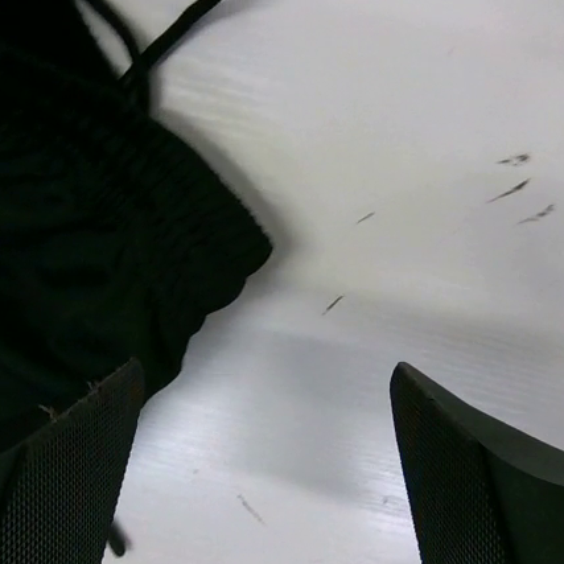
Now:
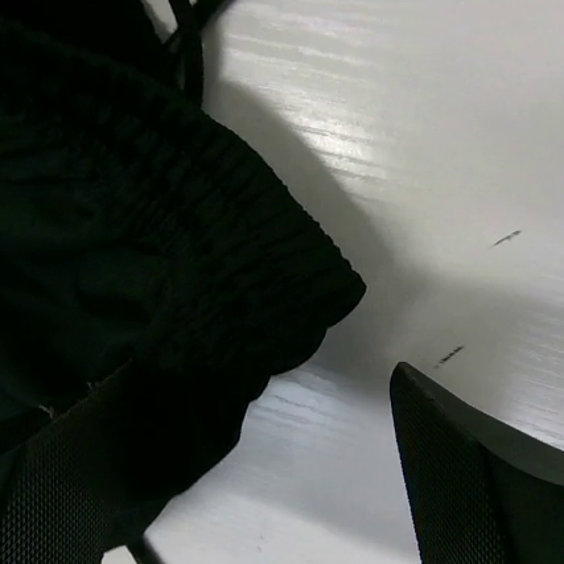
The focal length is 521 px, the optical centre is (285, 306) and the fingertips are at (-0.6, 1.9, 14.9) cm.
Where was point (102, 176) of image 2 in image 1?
[72, 172]
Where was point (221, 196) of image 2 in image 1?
[170, 182]
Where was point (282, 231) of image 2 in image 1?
[215, 204]
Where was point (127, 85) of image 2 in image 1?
[109, 101]
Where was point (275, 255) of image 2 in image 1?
[210, 221]
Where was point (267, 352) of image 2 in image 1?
[206, 295]
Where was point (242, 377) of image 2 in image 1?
[186, 316]
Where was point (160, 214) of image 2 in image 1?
[120, 199]
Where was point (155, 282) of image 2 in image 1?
[114, 252]
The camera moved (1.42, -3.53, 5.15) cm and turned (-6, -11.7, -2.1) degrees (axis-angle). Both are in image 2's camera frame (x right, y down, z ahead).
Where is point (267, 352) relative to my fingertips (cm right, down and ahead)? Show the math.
Same point in image 1: (206, 295)
Lens distortion: small
Without the rotation = (206, 295) rotated by (6, 11.7, 2.1) degrees = (314, 239)
Disparity in y = 239 - 352 = -113 px
Pixels from centre = 239 - 306 = -67 px
Depth = (focal length * move down - pixels from centre * move ahead) / disparity = (521 * (-3.53) - (-67) * 5.15) / (-113) = (-1839.13 - (-345.05)) / (-113) = -1494.08 / (-113) = 13.2 cm
Right of the camera = (x - centre x) * depth / focal length = (267 - 285) * 13.2 / 521 = -0.5 cm
Down from the camera = (y - centre y) * depth / focal length = (352 - 306) * 13.2 / 521 = 1.2 cm
Offset = (right, down, depth) - fingertips = (-0.5, 1.2, 13.2) - (-0.6, 1.9, 14.9) = (0.1, -0.7, -1.7) cm
Between the fingers? maybe
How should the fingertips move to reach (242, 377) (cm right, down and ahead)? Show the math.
Same point in image 1: (186, 316)
Lens distortion: small
Without the rotation = (186, 316) rotated by (6, 11.7, 2.1) degrees = (294, 260)
Disparity in y = 260 - 377 = -117 px
Pixels from centre = 260 - 306 = -46 px
Depth = (focal length * move down - pixels from centre * move ahead) / disparity = (521 * (-3.53) - (-46) * 5.15) / (-117) = (-1839.13 - (-236.9)) / (-117) = -1602.23 / (-117) = 13.7 cm
Right of the camera = (x - centre x) * depth / focal length = (242 - 285) * 13.7 / 521 = -1.1 cm
Down from the camera = (y - centre y) * depth / focal length = (377 - 306) * 13.7 / 521 = 1.9 cm
Offset = (right, down, depth) - fingertips = (-1.1, 1.9, 13.7) - (-0.6, 1.9, 14.9) = (-0.5, 0.0, -1.2) cm
Between the fingers? yes
